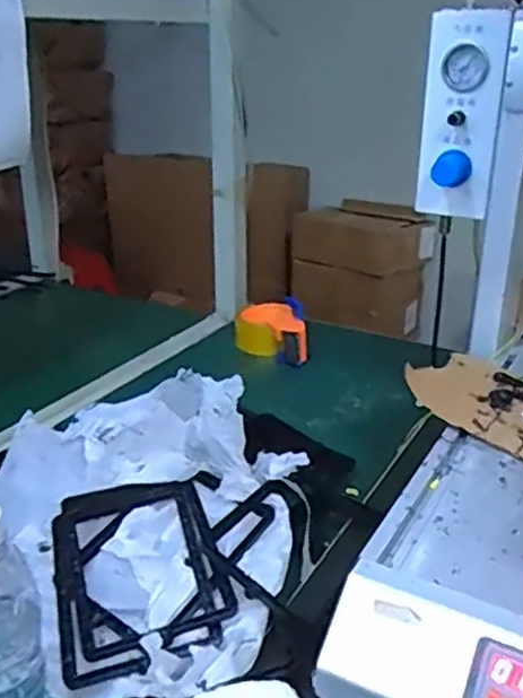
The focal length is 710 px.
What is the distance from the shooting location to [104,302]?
5.263ft

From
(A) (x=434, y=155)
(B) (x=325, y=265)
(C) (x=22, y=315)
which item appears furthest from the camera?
(B) (x=325, y=265)

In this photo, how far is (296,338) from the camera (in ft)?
3.445

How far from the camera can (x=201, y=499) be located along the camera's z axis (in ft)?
2.174

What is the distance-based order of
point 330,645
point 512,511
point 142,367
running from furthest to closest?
1. point 142,367
2. point 512,511
3. point 330,645

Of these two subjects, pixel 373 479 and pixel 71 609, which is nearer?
pixel 71 609

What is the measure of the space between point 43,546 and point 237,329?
0.553 meters

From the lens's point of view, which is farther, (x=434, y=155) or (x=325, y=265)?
(x=325, y=265)

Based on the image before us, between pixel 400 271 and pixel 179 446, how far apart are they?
158.0 cm

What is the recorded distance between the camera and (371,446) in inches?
33.74

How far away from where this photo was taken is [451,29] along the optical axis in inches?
26.74

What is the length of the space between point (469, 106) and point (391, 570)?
46.8 cm

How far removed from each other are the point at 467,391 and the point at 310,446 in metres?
0.193

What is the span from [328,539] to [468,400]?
0.628ft

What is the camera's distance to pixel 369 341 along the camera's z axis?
1.069 m

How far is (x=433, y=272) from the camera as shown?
2241mm

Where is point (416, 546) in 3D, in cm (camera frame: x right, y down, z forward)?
(10.7, 13.7, 49.2)

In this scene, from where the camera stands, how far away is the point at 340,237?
222.6 centimetres

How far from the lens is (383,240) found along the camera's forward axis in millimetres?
2138

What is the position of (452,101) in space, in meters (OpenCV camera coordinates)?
(0.192, -0.249, 0.705)

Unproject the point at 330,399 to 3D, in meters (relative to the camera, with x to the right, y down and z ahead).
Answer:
(0.108, 0.079, 1.114)

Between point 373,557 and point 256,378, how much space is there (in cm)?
63.4
